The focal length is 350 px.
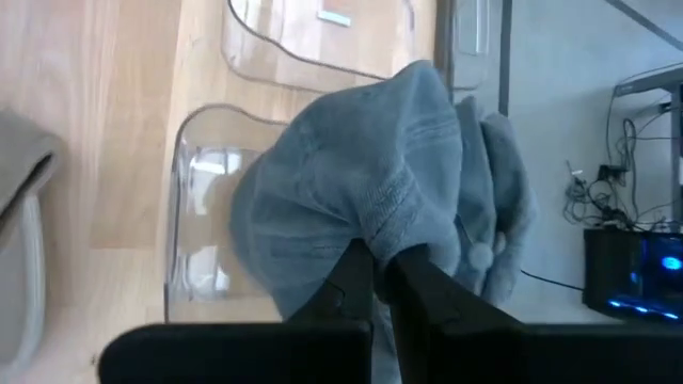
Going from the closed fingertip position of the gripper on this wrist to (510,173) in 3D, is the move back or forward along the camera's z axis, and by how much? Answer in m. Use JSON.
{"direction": "forward", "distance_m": 0.123}

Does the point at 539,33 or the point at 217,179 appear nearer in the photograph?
the point at 217,179

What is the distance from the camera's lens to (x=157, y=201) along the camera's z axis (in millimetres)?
307

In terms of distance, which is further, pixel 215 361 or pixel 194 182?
pixel 194 182

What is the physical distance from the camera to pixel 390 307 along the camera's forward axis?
0.298 ft

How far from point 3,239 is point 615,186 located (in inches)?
107.82

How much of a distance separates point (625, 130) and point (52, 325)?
2.92 m

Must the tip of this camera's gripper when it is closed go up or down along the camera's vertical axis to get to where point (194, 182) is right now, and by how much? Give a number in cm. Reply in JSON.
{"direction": "up", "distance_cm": 2.9}

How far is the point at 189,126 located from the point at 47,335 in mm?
203

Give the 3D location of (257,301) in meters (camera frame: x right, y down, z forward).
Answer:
(-0.085, 0.107, 0.344)

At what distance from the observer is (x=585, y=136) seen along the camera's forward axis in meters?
2.04

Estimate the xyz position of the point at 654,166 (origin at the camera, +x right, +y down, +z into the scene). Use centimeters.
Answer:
(207.0, -18.3, 226.9)

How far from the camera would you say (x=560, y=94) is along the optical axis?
1944 millimetres

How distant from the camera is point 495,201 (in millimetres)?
232

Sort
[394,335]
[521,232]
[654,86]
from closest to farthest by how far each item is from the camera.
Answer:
[394,335] → [521,232] → [654,86]

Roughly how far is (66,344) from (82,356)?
16mm

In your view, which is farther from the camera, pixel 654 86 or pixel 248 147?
pixel 654 86

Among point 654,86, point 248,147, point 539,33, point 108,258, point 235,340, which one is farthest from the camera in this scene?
point 654,86

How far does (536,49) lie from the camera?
6.098ft

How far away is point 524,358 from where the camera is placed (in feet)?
0.11

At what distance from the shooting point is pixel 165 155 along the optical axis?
312 millimetres

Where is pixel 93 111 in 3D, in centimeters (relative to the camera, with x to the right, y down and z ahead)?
(-21.0, -7.0, 28.8)

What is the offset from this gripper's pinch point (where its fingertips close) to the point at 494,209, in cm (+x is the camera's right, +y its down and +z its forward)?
(8.7, -0.9, 11.2)

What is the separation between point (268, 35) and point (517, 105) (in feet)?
5.73

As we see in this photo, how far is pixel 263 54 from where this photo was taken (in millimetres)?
354

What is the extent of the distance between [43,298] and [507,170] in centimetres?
33.8

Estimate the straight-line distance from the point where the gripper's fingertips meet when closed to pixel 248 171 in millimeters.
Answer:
251
